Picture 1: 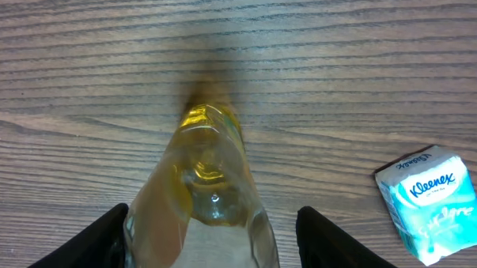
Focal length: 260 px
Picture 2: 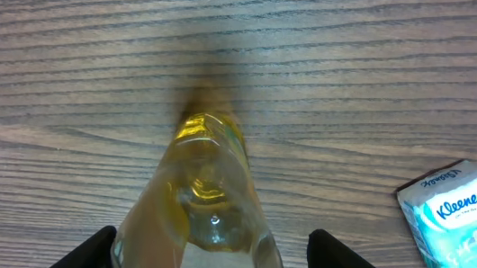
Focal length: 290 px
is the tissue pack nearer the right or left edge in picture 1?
right
